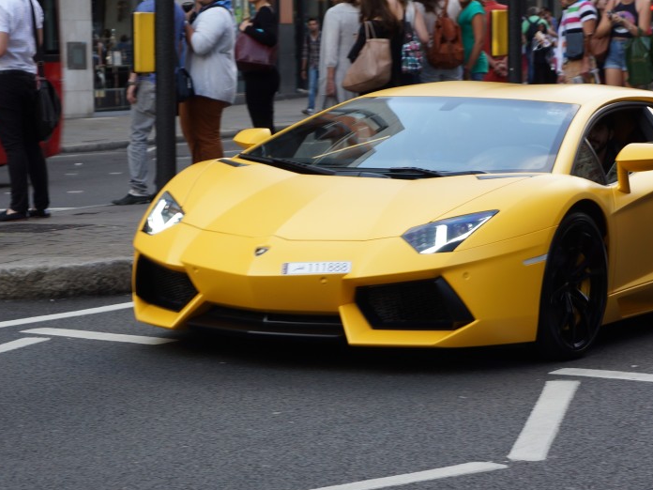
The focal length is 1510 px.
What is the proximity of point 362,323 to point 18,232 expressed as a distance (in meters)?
4.56

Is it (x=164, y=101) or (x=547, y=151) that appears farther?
(x=164, y=101)

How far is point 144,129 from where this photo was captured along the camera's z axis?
39.8 ft

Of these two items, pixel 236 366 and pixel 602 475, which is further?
pixel 236 366

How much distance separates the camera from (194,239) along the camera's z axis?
6.44 meters

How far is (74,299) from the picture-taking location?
8316 mm

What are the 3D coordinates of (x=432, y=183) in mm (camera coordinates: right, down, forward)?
(455, -263, 6506)

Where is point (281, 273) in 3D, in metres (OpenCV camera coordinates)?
(-0.18, 0.12, 6.08)

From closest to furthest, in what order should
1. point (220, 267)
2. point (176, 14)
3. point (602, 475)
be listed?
point (602, 475), point (220, 267), point (176, 14)

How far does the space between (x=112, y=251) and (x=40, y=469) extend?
423 cm

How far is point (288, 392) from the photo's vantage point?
585 centimetres

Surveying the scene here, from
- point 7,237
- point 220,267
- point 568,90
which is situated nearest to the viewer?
point 220,267

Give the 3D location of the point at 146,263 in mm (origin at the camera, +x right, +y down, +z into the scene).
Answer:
(-794, 81, 6639)

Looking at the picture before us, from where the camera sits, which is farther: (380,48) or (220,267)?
(380,48)

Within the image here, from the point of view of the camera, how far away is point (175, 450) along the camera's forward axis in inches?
196

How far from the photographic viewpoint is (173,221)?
6.70m

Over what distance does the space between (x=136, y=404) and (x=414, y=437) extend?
1.15m

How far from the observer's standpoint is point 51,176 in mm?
16926

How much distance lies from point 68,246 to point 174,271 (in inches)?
112

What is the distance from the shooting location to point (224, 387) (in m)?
5.96

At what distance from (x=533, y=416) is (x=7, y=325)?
10.1 ft

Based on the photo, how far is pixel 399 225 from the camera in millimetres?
6165

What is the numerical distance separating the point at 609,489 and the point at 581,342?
2058mm
